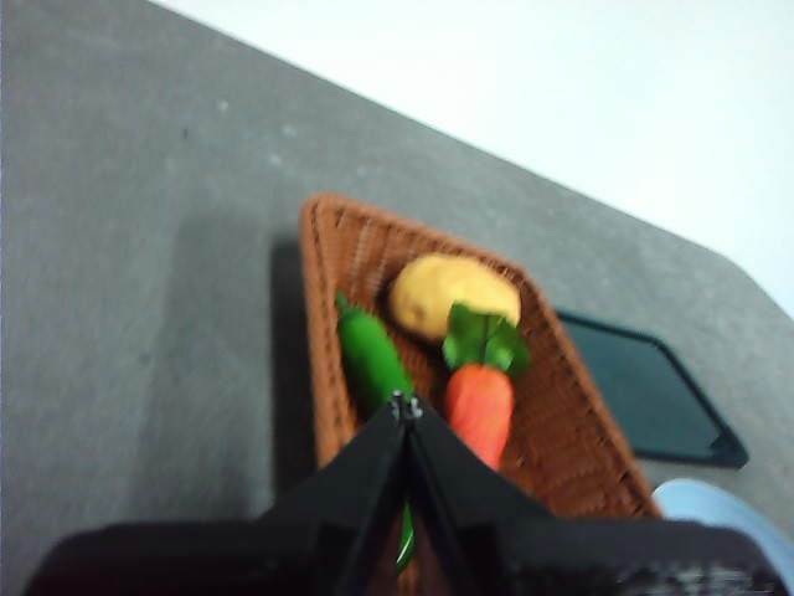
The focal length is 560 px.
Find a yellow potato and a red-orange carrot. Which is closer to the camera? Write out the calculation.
Yellow potato: at (434, 282), depth ~ 35.8 cm
Red-orange carrot: at (478, 400), depth ~ 31.8 cm
Compare the depths: 31.8 < 35.8
Closer to the camera: red-orange carrot
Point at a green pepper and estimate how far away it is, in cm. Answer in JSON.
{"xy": [374, 366], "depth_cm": 30.4}
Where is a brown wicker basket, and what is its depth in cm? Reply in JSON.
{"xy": [568, 456], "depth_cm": 34.0}
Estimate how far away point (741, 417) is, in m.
0.596
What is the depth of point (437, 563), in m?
0.090
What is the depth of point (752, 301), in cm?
99.5
